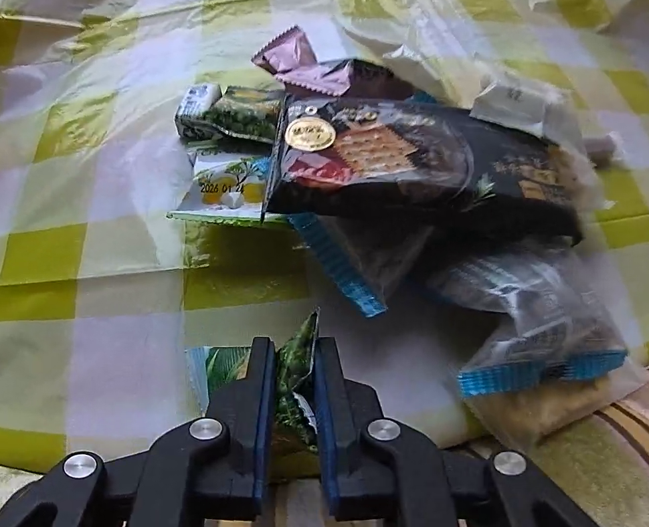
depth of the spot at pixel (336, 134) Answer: About 15.0 centimeters.
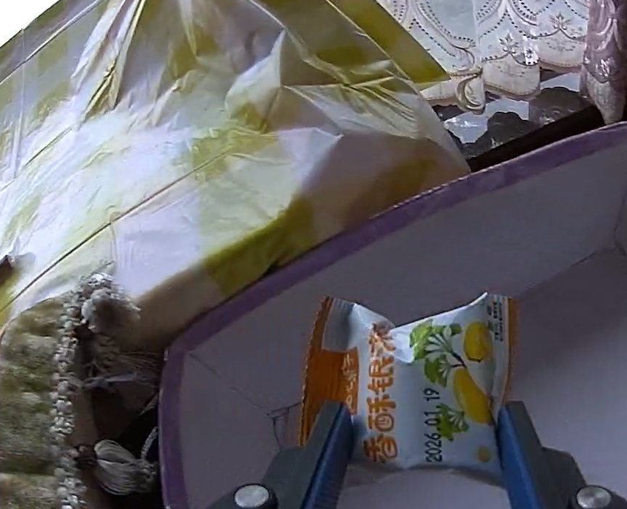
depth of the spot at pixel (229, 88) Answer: About 29.4 centimeters.
